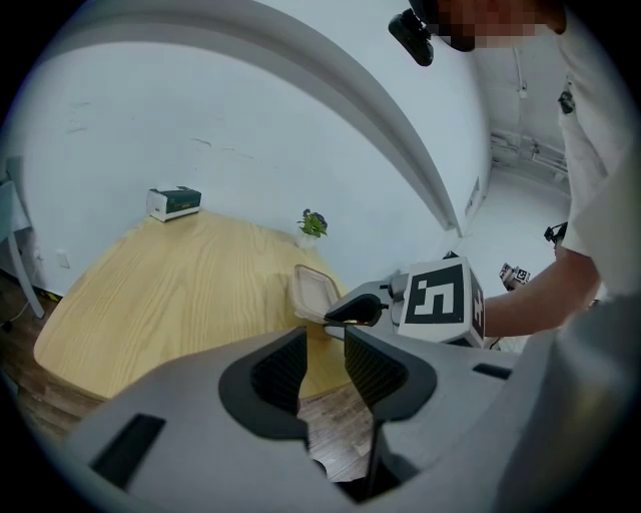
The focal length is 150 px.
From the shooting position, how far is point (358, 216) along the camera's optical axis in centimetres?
89.5

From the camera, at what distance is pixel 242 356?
0.064m

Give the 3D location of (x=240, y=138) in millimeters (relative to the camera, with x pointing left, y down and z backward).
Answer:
(296, -420, -434)

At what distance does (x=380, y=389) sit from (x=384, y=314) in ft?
0.379

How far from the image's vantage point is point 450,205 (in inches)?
50.31

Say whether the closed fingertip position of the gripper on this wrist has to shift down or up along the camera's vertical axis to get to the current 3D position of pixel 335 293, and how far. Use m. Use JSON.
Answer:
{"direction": "down", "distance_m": 0.031}

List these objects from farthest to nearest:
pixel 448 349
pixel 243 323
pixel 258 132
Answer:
pixel 258 132 > pixel 243 323 > pixel 448 349

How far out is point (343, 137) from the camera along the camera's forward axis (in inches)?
23.80

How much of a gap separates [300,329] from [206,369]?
6.6 centimetres

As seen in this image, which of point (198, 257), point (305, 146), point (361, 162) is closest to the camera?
point (198, 257)

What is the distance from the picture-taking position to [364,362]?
0.078m

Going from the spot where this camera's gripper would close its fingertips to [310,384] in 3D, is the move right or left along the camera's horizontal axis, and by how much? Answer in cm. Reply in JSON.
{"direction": "left", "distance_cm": 2.3}

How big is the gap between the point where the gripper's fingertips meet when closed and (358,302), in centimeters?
11.3

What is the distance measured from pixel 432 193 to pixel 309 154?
1.266 m

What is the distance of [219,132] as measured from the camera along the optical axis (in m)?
0.387

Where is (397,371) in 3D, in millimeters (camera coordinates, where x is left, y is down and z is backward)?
(-32, 51, -52)

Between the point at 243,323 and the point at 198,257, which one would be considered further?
the point at 198,257

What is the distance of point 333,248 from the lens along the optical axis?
93.2 centimetres

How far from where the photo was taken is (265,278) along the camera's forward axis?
1.084 ft

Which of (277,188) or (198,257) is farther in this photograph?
(277,188)

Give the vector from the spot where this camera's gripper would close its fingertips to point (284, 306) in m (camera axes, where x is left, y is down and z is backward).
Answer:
(0.080, 0.049, -0.171)

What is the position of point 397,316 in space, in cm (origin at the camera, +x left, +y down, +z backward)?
(-8.4, 7.0, -15.2)

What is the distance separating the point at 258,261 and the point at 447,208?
1982 mm

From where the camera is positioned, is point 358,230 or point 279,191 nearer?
point 279,191

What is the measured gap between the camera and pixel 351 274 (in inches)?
45.71

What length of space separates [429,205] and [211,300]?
5.608 feet

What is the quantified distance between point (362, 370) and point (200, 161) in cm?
69.2
